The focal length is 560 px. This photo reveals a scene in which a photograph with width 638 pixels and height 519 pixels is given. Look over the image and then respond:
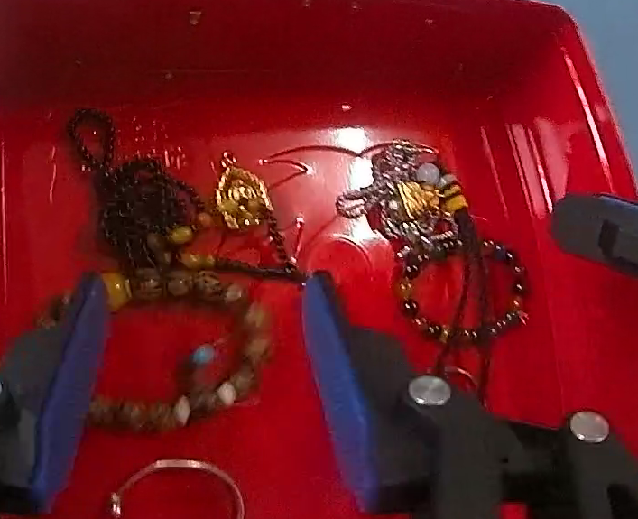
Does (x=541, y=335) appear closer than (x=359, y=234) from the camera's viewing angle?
No

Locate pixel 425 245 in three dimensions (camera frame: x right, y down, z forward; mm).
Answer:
(46, -5, 238)

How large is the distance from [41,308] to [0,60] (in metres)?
0.085

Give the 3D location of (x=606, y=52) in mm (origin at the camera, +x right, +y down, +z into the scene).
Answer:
(214, -133, 342)

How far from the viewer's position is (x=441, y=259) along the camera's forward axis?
0.244m

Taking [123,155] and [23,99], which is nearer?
[23,99]

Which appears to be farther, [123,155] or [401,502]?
[123,155]

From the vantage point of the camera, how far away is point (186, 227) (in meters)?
0.194

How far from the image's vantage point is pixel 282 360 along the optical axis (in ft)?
0.682

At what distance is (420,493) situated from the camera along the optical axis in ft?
0.245

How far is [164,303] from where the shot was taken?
0.631ft

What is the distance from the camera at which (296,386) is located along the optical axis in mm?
208

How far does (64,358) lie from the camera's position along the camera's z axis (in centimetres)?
8.6

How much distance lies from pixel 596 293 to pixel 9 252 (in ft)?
0.817

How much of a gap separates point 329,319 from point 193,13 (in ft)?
0.387

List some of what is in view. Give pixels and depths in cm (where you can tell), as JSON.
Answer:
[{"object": "dark bead strand", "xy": [134, 193]}, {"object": "red tray", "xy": [603, 139], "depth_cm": 22.5}, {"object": "thin silver bangle", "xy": [179, 518]}, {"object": "gold pendant", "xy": [242, 198], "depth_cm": 20.6}, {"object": "brown bead bracelet", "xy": [198, 377]}]

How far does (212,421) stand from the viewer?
192 mm

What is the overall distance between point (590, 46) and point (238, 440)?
0.331m
